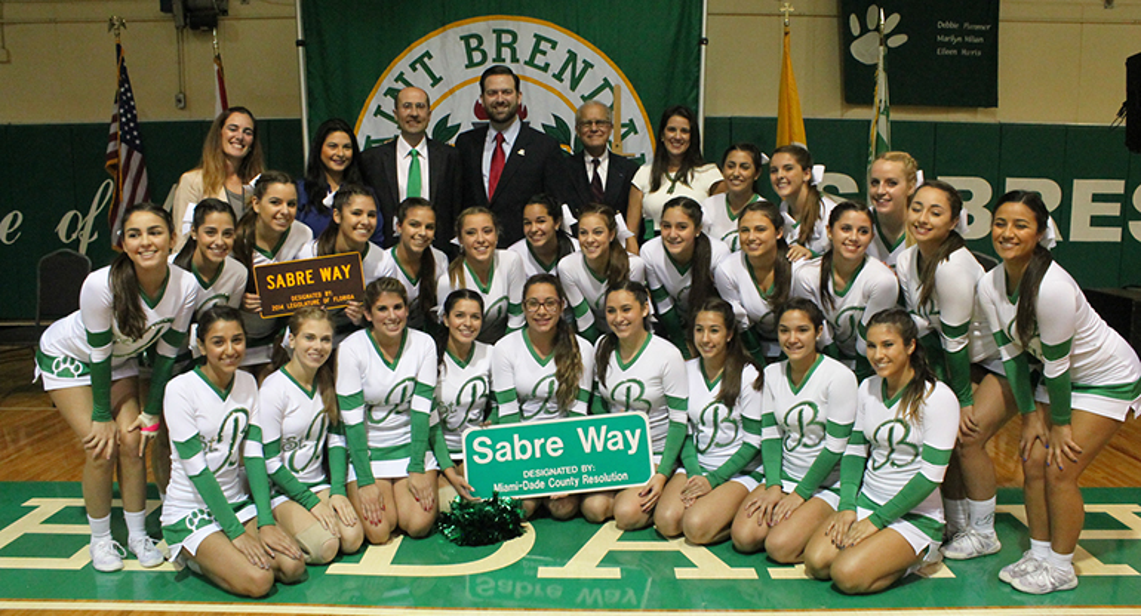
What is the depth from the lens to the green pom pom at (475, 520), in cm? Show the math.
Opposite edges: (437, 523), (523, 520)
Actual size across the line of sight ~ 35.7 cm
Size in pixels = sqrt((523 - 437)**2 + (523 - 520)**2) = 86 px
Focal length ~ 790 px
Distance = focal length * actual size / size in pixels = 790 * 35.7 / 86 = 327.9 cm
